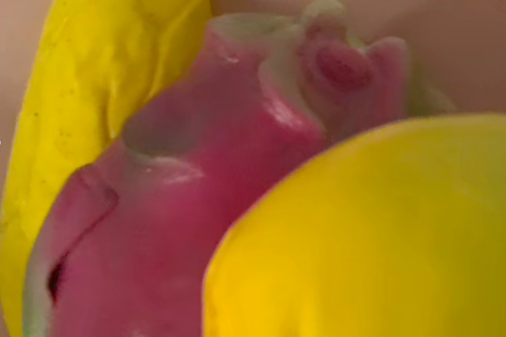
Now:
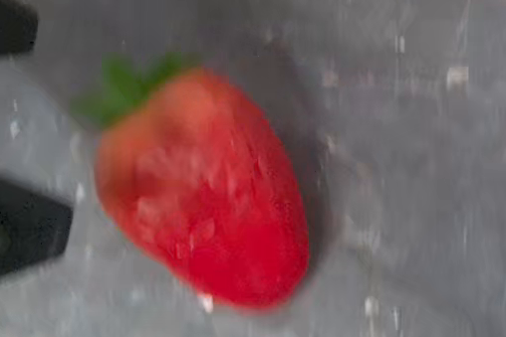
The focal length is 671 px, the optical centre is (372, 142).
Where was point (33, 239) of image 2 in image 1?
moved
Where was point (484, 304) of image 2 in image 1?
out of view
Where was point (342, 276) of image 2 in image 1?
out of view
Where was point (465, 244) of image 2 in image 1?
out of view
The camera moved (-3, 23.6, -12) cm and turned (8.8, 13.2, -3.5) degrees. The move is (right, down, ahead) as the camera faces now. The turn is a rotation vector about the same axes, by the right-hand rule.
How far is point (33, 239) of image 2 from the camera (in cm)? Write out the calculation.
Same point in image 1: it moved, so can't triangulate
Depth by eye ≈ 14.8 cm
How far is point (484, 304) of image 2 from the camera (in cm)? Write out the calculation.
Same point in image 1: out of view, so can't triangulate
Depth by eye ≈ 20.4 cm
